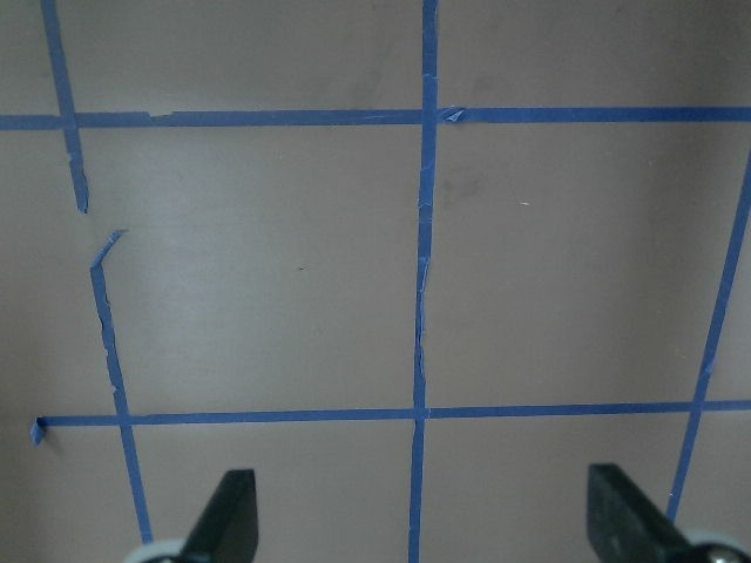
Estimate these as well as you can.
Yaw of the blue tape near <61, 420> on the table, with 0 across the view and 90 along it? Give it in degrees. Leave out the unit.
1
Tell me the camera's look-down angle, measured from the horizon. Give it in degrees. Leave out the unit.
70
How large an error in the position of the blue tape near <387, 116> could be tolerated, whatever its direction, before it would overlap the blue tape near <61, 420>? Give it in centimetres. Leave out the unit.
23
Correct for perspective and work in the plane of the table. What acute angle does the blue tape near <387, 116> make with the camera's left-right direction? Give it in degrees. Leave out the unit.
1
